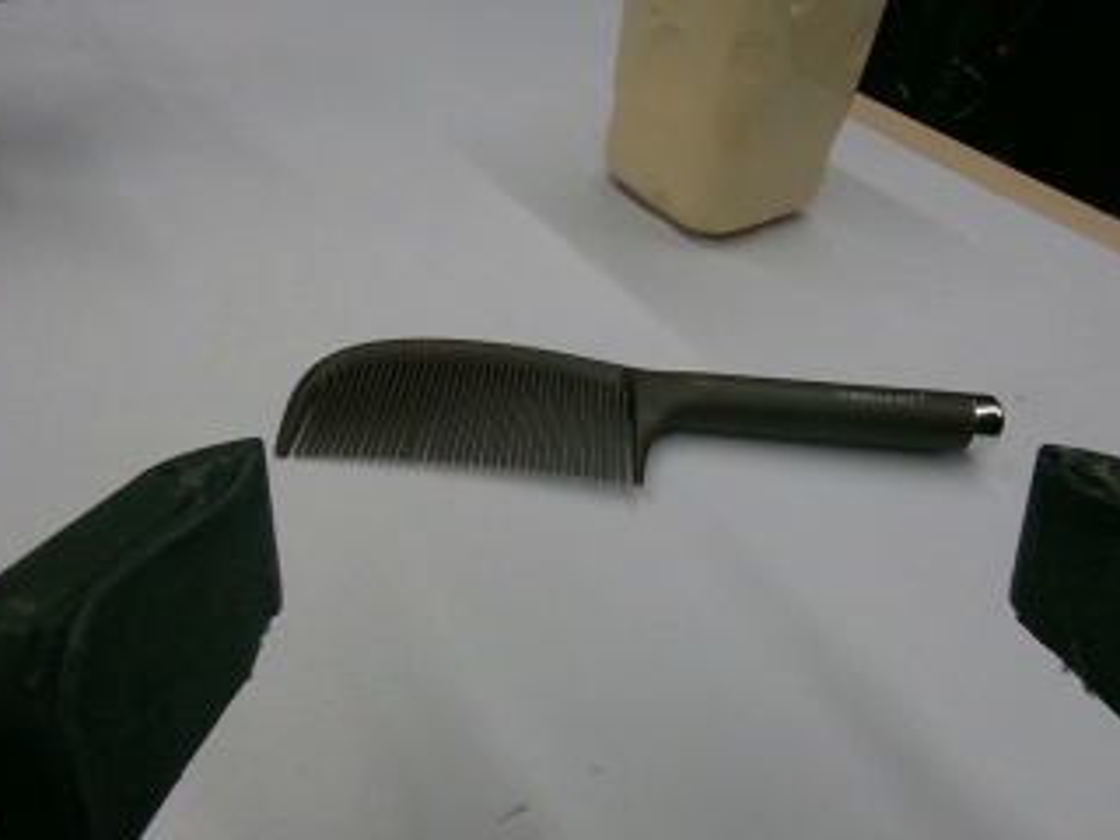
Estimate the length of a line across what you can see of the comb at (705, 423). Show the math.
Physical span ≈ 20.6 cm
Edges: (295, 392), (965, 444)
Span in the image = √((965 - 295)² + (444 - 392)²) = 672 px
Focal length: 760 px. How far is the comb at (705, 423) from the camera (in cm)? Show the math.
Distance from the camera = focal length · physical span / span in the image = 760 · 20.6 / 672 = 23.3 cm
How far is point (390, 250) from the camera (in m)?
0.30
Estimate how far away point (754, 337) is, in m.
0.28
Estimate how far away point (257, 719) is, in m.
0.16
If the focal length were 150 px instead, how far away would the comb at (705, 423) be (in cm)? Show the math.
Distance from the camera = focal length · physical span / span in the image = 150 · 20.6 / 672 = 4.6 cm
